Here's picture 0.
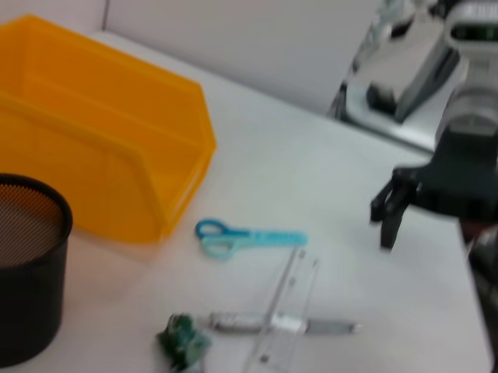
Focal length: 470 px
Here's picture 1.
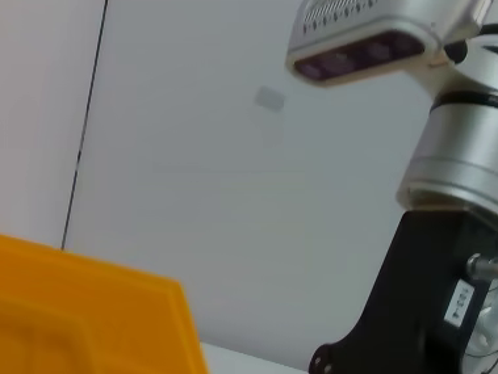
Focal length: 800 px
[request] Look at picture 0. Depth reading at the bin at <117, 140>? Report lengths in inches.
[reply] 13.9 inches
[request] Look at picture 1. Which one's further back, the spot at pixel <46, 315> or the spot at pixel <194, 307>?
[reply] The spot at pixel <194, 307>
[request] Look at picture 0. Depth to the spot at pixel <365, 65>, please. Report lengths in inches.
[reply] 106.7 inches
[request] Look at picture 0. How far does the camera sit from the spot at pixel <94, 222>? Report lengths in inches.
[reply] 16.5 inches
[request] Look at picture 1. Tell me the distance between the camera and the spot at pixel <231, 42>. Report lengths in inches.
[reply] 33.1 inches
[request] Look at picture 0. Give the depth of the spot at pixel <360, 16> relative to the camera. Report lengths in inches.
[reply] 28.0 inches
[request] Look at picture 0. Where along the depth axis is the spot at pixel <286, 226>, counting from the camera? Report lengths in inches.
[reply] 20.5 inches
